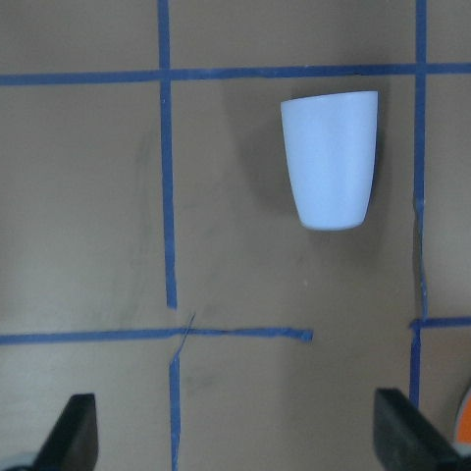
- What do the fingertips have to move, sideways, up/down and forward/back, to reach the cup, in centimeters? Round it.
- Right 9 cm / up 12 cm / forward 21 cm
